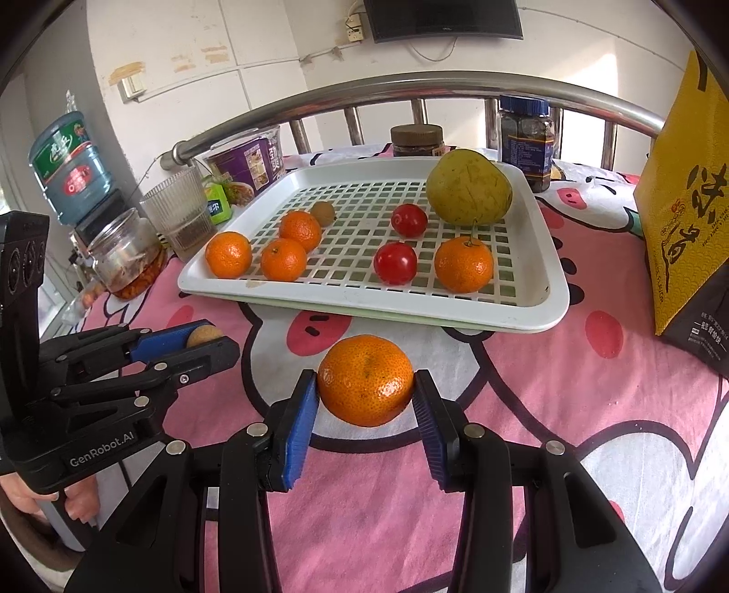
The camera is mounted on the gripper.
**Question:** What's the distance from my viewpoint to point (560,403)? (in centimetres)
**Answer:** roughly 12.2 cm

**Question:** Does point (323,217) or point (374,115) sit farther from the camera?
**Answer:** point (374,115)

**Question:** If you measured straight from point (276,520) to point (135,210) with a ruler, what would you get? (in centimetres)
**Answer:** roughly 39.4 cm

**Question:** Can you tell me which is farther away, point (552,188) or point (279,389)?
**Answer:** point (552,188)

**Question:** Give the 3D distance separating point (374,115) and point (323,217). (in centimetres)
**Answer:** roughly 144.5 cm

